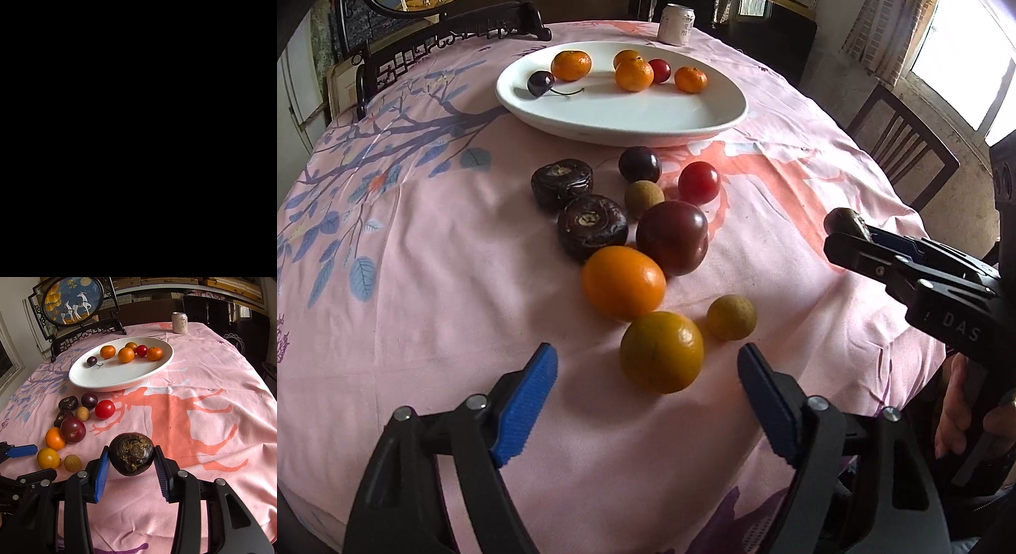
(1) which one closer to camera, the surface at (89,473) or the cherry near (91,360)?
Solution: the surface at (89,473)
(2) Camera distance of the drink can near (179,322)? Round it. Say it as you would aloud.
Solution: sixteen inches
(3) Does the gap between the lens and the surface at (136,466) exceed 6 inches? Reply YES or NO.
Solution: NO
